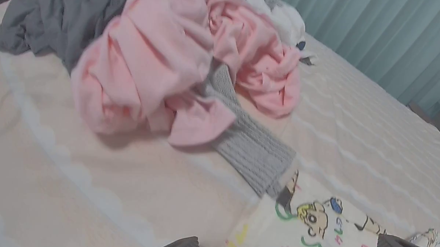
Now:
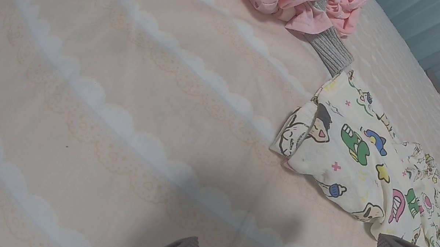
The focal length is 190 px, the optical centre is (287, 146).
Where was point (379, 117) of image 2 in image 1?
[361, 226]
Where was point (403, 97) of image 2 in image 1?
[393, 158]
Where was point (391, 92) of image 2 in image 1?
[374, 162]
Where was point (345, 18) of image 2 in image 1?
[280, 88]
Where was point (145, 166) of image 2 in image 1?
out of view
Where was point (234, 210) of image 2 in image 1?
out of view
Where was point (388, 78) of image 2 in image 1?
[367, 144]
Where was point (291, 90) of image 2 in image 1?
out of view
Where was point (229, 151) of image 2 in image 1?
out of view
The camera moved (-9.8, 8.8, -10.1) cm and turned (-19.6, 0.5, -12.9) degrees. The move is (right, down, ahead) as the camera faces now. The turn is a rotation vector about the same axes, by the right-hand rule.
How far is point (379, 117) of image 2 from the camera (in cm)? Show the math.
Match in image 1: (361, 226)
Lens distortion: too large to triangulate
Estimated depth ≈ 31.8 cm
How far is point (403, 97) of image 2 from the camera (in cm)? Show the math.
Match in image 1: (393, 158)
Lens distortion: too large to triangulate
Estimated depth ≈ 49.2 cm
